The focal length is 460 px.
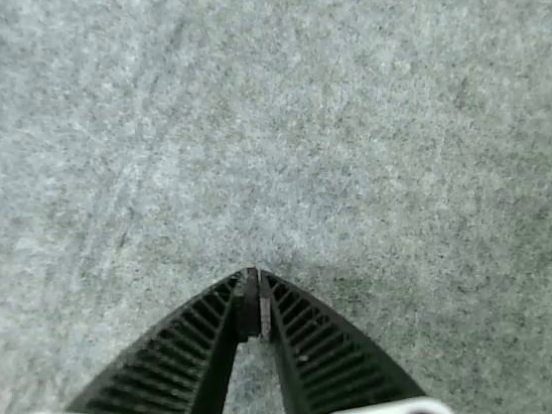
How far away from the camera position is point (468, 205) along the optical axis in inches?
5.82

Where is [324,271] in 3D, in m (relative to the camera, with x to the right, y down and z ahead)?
(0.016, 0.021, 0.150)

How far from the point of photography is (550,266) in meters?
0.145

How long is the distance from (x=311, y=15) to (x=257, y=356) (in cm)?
11.5

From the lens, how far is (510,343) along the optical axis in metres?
0.145

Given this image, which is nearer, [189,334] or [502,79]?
[189,334]

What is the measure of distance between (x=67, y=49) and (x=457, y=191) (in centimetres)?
14.1

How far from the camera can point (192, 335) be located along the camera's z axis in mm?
104

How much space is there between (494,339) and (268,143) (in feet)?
0.313

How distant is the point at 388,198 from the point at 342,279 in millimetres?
30

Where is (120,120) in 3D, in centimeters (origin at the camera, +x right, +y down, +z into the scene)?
(-5.4, -3.0, 15.8)

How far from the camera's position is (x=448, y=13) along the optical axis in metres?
0.152

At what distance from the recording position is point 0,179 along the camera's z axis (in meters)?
0.161

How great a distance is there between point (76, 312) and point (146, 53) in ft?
0.301

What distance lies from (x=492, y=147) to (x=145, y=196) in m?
0.115

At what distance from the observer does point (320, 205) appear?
15.2cm

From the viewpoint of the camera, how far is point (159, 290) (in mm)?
154

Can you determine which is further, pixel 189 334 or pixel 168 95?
pixel 168 95

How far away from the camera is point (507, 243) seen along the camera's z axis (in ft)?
0.481

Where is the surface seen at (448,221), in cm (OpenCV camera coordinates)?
(5.6, 0.5, 14.8)
